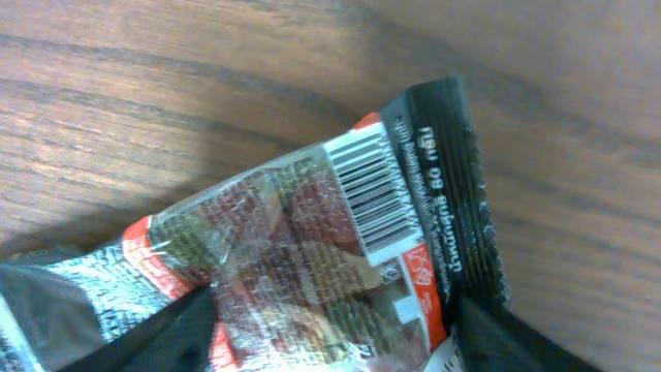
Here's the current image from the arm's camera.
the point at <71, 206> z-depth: 10.2 cm.
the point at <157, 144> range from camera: 10.0 cm.
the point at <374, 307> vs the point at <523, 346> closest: The point at <523, 346>.
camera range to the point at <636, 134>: 9.8 cm.
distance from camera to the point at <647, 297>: 10.4 cm.
